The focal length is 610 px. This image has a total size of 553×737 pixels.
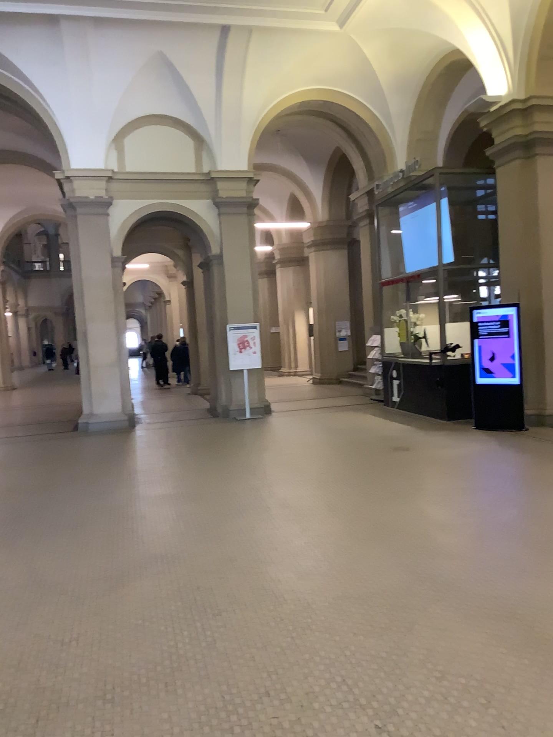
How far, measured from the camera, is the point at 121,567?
4.26 meters

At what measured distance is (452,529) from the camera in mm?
4570

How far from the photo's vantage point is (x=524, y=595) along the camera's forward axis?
11.4ft

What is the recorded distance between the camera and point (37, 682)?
113 inches

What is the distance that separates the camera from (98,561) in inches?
173

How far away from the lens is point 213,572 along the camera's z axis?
13.4 ft

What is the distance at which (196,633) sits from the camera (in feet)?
10.7

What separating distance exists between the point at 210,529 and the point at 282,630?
178 centimetres

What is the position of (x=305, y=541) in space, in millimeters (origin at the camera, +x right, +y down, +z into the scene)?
(224, 1352, 4559)

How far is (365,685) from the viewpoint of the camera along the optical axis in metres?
2.70

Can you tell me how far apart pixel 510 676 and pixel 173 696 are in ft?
4.90

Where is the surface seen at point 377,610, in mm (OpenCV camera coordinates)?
(568, 1392, 3396)

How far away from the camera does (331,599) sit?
358 centimetres

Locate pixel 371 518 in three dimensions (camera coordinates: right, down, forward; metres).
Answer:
(0.78, 1.28, 4.94)
